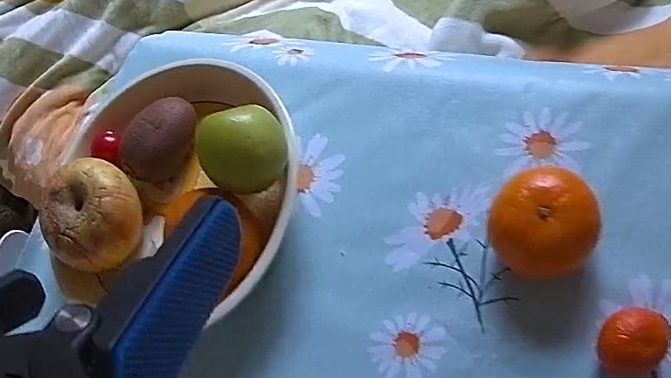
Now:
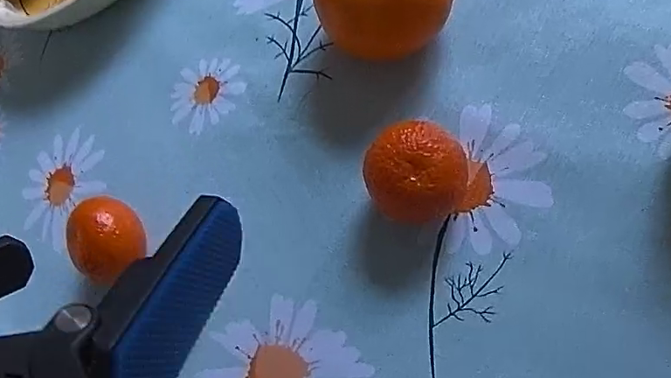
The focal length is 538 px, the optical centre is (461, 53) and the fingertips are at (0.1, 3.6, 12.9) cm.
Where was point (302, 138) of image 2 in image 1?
[521, 353]
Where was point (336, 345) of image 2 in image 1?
out of view
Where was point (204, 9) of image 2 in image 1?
[357, 274]
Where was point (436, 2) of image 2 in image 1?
[597, 223]
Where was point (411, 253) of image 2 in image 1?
out of view
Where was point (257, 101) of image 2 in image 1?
[462, 338]
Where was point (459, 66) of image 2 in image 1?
[609, 253]
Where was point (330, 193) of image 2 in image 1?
out of view
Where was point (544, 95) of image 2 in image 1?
out of view
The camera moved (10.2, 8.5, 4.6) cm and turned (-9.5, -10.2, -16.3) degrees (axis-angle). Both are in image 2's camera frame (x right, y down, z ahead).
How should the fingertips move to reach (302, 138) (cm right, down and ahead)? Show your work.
Same point in image 1: (521, 353)
Lens distortion: large, but it mostly cancels out here
With the camera's turn undone = (521, 353) rotated by (9.5, 10.2, 16.3) degrees = (540, 268)
Disparity in x = 540 - 302 = 238 px
Pixels from centre = 540 - 461 = 79 px
Depth = (focal length * move right - pixels from centre * move ahead) / disparity = (538 * 10.2 - 79 * 4.6) / 238 = (5487.6 - 363.4) / 238 = 5124.2 / 238 = 21.5 cm
Right of the camera ~ -6.6 cm
Down from the camera ~ 3.6 cm
From the fingertips = (right, down, depth) - fingertips = (-6.6, 3.6, 21.5) - (0.1, 3.6, 12.9) = (-6.7, 0.0, 8.6) cm
Is that point where the fingertips would close? no
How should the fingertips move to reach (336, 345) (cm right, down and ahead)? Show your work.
Same point in image 1: out of view, so can't triangulate
Depth by eye ~ 17.0 cm
Right of the camera ~ -4.5 cm
Down from the camera ~ 10.5 cm
From the fingertips = (right, down, depth) - fingertips = (-4.5, 10.5, 17.0) - (0.1, 3.6, 12.9) = (-4.6, 6.9, 4.1) cm
Is that point where the fingertips would close? no
